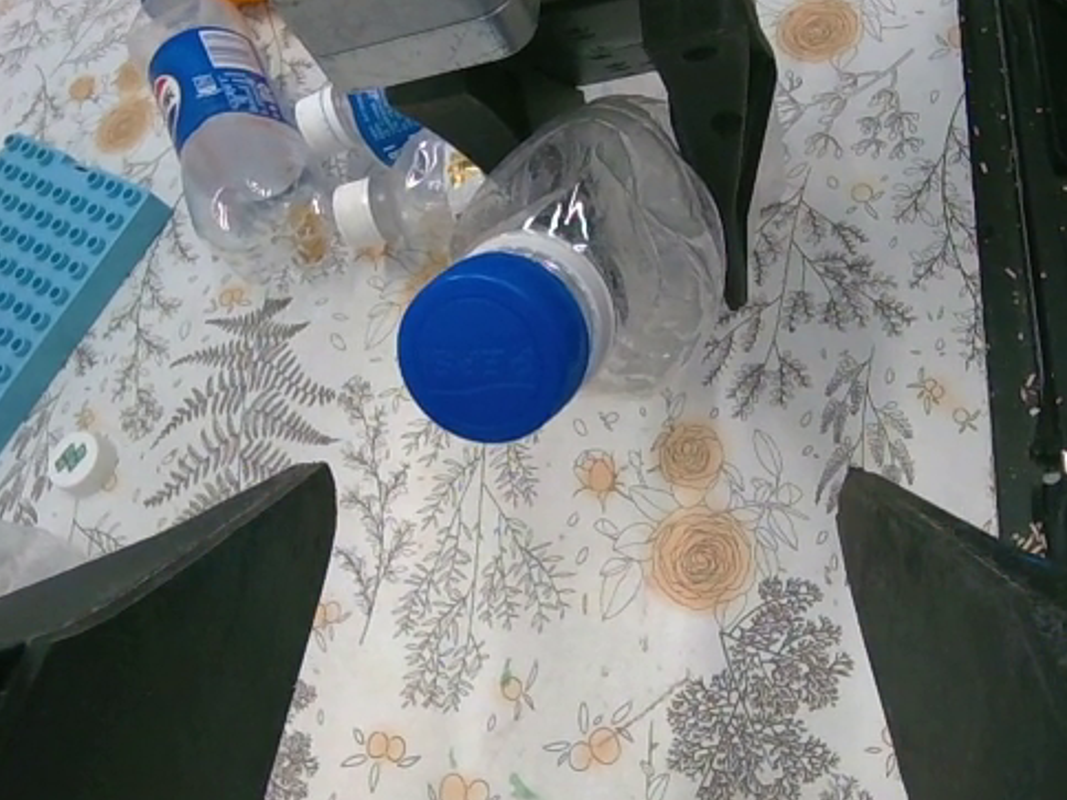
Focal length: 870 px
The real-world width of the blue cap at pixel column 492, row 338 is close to 31 mm.
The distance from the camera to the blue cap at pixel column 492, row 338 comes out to 137 mm.
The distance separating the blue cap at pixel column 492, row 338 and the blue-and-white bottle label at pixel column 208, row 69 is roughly 369 mm.
